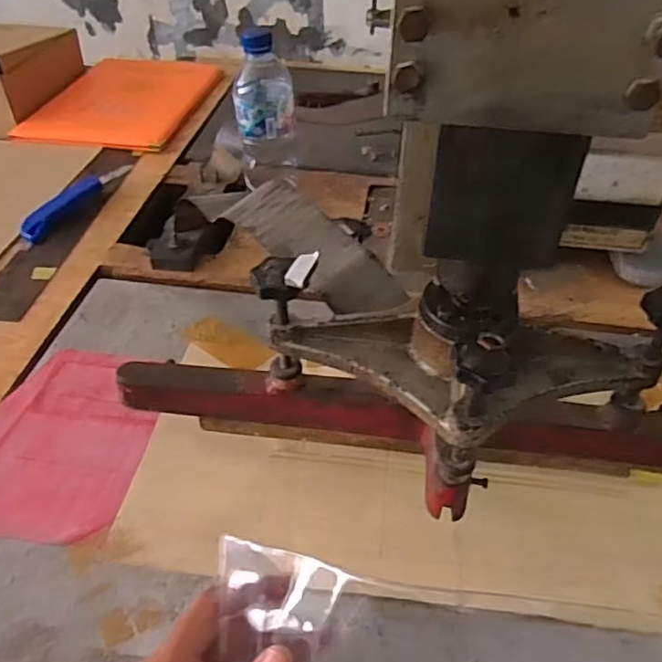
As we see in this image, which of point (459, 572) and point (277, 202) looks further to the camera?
point (277, 202)

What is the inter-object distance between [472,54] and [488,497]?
0.344m

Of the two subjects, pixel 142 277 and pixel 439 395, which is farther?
pixel 142 277

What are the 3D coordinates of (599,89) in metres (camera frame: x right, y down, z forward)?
(0.114, -0.103, 0.251)

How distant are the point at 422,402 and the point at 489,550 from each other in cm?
15.3

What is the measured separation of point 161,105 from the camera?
1.001 metres

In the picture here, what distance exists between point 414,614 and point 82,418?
32.1 centimetres

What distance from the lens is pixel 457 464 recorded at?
37.7cm

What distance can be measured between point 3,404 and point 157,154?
19.39 inches

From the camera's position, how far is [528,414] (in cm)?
45.4

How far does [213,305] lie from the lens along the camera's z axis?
2.175ft

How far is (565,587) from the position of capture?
43.3 centimetres

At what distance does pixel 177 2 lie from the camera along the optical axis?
5.415 feet

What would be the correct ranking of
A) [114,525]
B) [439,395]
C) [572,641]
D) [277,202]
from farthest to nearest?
1. [277,202]
2. [114,525]
3. [572,641]
4. [439,395]

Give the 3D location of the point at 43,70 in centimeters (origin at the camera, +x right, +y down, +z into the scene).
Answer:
(-47.8, -43.3, 99.6)

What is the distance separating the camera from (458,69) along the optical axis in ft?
0.838

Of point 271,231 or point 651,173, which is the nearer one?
point 271,231

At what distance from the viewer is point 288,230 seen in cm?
49.9

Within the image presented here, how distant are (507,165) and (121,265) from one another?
529 mm

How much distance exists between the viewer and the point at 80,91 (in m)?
1.067

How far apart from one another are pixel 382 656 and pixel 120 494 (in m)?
0.234

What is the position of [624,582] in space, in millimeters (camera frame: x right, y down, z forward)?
(209, 179, 437)

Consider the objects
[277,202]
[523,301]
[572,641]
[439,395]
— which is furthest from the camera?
[523,301]
